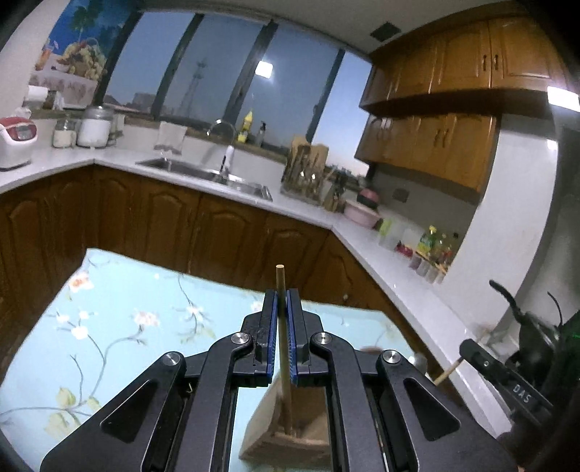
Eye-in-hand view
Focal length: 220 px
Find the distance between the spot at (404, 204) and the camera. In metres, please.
Approx. 1.39m
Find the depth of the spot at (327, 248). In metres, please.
Approx. 1.20m
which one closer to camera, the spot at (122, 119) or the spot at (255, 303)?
The spot at (255, 303)
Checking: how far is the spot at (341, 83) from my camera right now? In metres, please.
Approx. 1.53m
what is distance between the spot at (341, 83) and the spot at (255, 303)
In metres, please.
Approx. 1.90m
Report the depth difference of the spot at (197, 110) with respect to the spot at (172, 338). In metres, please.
Approx. 1.18m
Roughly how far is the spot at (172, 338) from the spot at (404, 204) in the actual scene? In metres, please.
Approx. 1.57m
